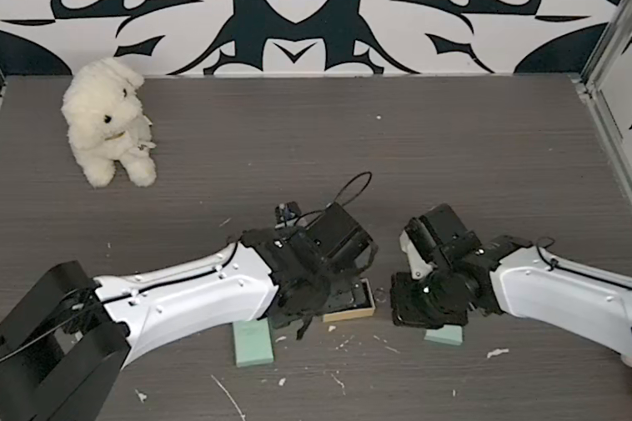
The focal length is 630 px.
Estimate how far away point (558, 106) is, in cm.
123.6
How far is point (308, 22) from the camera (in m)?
1.18
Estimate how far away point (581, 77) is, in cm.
126.7
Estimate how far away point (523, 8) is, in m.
1.16
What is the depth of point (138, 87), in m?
1.01
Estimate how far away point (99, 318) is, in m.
0.49
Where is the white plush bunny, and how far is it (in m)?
(107, 123), 0.944 m
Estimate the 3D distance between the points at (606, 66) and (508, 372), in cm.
65.9
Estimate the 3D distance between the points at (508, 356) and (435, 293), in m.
0.21
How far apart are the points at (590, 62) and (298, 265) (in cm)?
90.1
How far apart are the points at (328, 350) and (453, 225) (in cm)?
27.9
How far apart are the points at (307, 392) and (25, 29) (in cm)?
82.4
